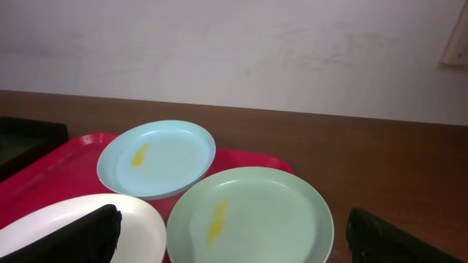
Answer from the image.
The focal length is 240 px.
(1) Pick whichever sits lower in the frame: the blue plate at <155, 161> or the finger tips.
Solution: the finger tips
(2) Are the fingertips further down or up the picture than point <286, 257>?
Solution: up
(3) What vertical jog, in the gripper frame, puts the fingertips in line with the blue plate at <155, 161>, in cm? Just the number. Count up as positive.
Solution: -14.2
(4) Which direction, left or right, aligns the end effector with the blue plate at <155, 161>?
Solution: left
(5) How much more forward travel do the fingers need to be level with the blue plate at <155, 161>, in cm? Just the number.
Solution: 27.1
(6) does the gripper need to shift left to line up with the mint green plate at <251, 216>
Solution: no
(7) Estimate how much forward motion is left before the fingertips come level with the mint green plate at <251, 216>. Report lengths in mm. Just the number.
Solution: 155
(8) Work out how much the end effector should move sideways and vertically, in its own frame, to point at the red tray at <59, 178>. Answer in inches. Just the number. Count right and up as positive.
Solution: -10.9, -6.1
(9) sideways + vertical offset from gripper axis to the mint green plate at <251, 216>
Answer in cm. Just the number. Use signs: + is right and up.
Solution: 2.3, -15.1
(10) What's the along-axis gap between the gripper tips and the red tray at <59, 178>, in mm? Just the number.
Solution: 235
